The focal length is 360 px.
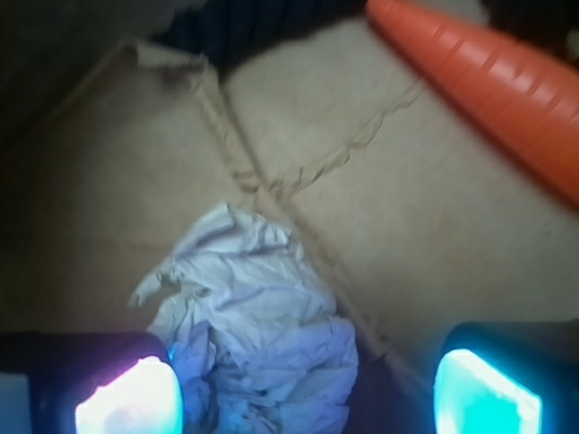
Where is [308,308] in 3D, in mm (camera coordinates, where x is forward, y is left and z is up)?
(75, -4, -19)

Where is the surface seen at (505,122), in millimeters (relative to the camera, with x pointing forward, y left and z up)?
(100, -62, 27)

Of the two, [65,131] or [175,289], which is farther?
[65,131]

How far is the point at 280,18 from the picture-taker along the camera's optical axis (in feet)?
0.360

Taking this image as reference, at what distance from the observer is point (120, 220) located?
0.110m

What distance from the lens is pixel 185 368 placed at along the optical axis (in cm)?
7.1

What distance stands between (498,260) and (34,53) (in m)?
0.155

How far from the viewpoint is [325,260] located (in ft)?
0.356

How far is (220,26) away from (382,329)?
10.3cm

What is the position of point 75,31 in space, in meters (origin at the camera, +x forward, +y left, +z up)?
(0.107, 0.066, 0.058)

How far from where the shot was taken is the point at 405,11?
106mm

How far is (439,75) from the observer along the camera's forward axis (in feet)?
0.351

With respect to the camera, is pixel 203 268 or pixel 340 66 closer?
pixel 203 268

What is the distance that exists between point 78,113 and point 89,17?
3.0cm

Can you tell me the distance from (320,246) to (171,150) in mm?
54

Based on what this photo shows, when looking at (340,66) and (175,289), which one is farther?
(340,66)

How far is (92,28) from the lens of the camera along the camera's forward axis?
0.109m

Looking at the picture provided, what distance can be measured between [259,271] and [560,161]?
0.089 m

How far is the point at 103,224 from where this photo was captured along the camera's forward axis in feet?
0.363

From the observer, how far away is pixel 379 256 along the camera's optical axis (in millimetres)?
109

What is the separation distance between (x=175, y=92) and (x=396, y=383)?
0.110m
